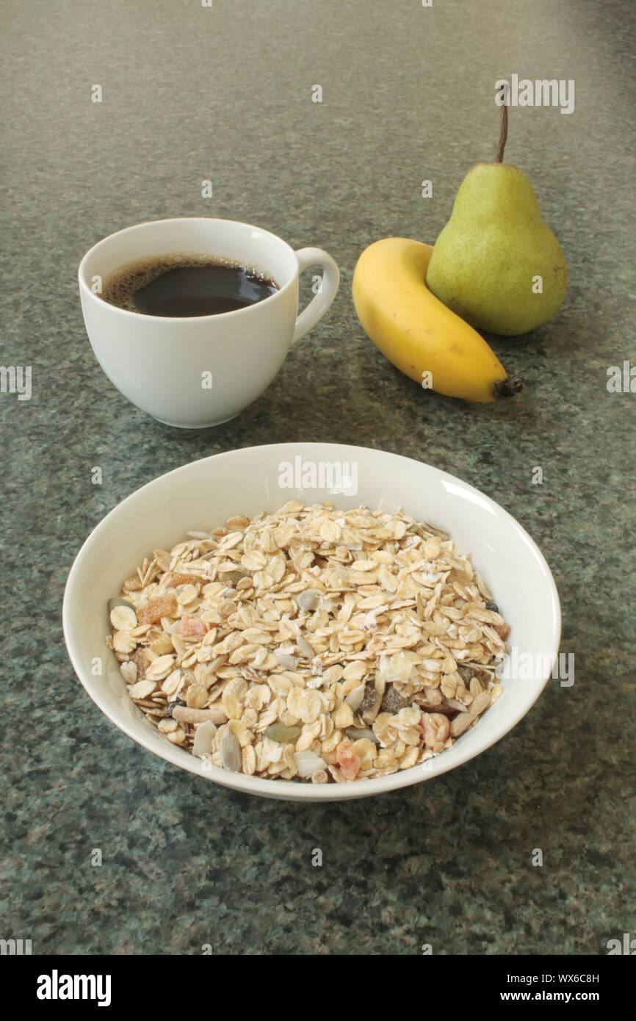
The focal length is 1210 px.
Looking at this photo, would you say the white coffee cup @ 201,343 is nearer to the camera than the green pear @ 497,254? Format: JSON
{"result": true}

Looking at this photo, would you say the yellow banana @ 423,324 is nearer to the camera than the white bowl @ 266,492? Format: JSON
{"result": false}

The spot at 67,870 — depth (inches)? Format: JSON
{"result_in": 15.2}

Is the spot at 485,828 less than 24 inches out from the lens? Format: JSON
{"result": true}

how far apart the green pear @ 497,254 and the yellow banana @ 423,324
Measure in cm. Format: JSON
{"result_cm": 5.2}

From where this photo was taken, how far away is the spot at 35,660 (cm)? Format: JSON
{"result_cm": 44.4}

